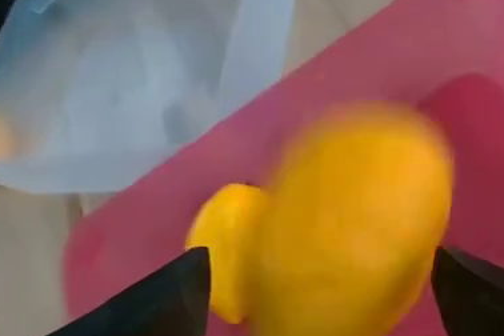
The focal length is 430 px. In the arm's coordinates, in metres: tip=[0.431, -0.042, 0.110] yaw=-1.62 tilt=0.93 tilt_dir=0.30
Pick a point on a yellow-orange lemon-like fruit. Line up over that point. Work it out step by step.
Yellow-orange lemon-like fruit: at (355, 230)
Spot straight below the gripper: (331, 265)
Offset right in the picture ≈ 0.007 m
Offset up in the picture ≈ 0.007 m
Picture right, in the arm's axes = (cos(yaw), sin(yaw)) = (cos(-1.62), sin(-1.62)) = (-0.049, -0.999)
Picture up, in the arm's axes = (-sin(yaw), cos(yaw)) = (0.999, -0.049)
Move = offset right × picture right + offset up × picture up = 0.007 × (-0.049, -0.999) + 0.007 × (0.999, -0.049) = (0.007, -0.007) m
Target = tip + move = (0.431, -0.042) + (0.007, -0.007) = (0.438, -0.049) m
Distance to move = √(0.007² + (-0.007)²) = 0.010 m
Already lined up (within 0.02 m)? 0.010 < 0.02, so yes
